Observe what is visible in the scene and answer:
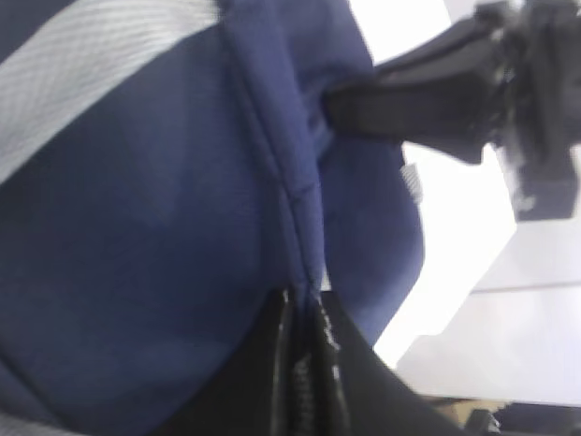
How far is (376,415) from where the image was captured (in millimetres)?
67

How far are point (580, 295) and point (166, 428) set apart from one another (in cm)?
91.4

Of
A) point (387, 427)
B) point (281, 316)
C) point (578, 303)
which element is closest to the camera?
point (387, 427)

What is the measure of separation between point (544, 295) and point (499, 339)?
0.13 metres

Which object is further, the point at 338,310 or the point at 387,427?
the point at 338,310

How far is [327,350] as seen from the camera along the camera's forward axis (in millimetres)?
87

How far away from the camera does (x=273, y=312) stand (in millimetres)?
102

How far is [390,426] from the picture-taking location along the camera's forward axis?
64 mm

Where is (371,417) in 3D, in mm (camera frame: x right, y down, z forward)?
(12, 28, 67)

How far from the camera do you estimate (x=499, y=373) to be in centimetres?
94.0

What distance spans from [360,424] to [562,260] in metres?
0.89

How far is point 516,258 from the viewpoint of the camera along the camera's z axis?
86.9cm

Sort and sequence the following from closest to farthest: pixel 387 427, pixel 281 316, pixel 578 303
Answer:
pixel 387 427, pixel 281 316, pixel 578 303

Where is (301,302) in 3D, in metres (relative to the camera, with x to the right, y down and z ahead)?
(0.003, 0.021, 0.115)

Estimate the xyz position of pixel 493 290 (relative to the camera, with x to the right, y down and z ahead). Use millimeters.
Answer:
(396, 141, 905)

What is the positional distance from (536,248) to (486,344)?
23.0cm

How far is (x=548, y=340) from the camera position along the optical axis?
86.3 cm

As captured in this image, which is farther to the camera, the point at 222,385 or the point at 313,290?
the point at 313,290

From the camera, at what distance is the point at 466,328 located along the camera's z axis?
3.177 feet

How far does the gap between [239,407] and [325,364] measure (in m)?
0.02

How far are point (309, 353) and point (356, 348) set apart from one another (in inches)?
0.76

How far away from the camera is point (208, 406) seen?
0.07 meters
